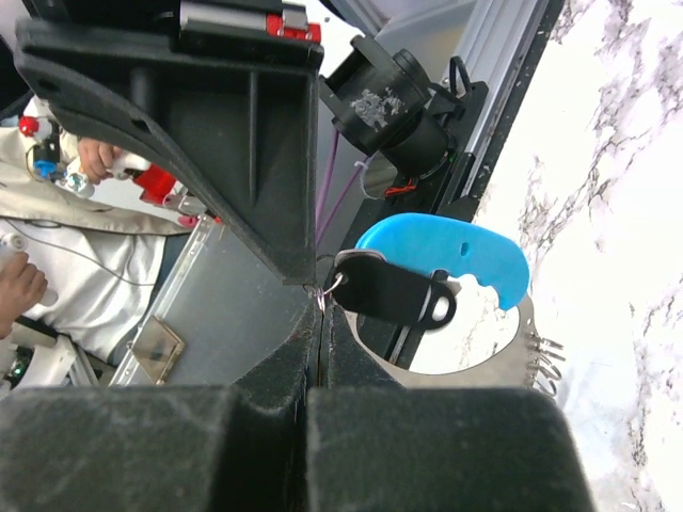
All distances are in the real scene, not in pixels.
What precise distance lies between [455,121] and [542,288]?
0.226 metres

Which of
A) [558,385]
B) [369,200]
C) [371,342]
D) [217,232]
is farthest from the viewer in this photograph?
[217,232]

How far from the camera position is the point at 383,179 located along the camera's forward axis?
499 mm

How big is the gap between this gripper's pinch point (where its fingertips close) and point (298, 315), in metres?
0.352

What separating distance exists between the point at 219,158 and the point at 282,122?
28mm

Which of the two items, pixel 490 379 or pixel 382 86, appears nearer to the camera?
pixel 490 379

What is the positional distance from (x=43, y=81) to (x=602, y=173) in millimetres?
354

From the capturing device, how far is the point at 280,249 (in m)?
0.158

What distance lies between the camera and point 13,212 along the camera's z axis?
857 mm

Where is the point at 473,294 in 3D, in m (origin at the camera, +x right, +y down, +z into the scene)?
(0.108, 0.031, 0.352)

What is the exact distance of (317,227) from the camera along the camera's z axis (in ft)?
1.784

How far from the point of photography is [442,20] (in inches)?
22.64

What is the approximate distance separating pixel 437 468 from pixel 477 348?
0.320m

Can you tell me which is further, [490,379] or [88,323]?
[88,323]

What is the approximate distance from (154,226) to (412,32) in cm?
73.9

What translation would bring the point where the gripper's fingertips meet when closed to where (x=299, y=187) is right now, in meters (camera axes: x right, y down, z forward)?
(-0.011, -0.047, 0.014)

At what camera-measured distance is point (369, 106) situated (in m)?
0.357

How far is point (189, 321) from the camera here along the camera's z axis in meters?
0.678

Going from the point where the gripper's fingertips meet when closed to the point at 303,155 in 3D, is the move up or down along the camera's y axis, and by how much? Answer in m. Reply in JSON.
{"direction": "up", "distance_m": 0.060}

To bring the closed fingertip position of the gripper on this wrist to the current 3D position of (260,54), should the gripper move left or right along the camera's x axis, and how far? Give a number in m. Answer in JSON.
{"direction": "left", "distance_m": 0.023}

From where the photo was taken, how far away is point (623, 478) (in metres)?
0.235

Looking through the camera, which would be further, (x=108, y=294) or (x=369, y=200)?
(x=108, y=294)

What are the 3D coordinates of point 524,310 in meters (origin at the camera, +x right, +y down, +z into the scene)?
(0.134, 0.039, 0.311)

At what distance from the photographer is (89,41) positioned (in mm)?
133

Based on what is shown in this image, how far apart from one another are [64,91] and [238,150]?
0.190 ft

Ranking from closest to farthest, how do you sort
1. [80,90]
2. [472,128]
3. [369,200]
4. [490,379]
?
[80,90], [490,379], [472,128], [369,200]

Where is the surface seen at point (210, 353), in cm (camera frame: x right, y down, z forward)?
(-18.9, 13.4, 59.0)
